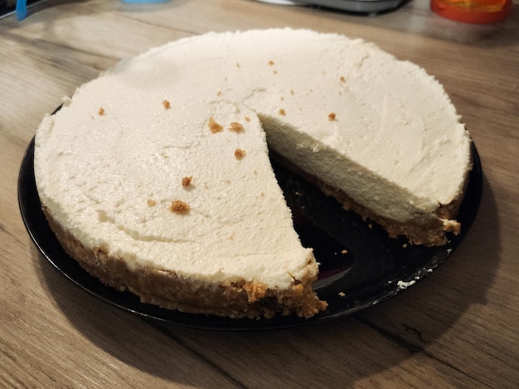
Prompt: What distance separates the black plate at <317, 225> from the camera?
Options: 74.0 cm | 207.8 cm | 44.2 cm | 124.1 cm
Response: 44.2 cm

